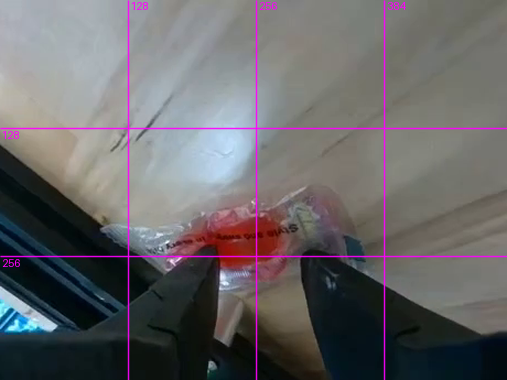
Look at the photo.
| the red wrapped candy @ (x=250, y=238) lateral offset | left by 6 mm |
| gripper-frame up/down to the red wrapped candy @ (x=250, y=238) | up by 8 mm |
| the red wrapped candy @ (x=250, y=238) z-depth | 107 mm |
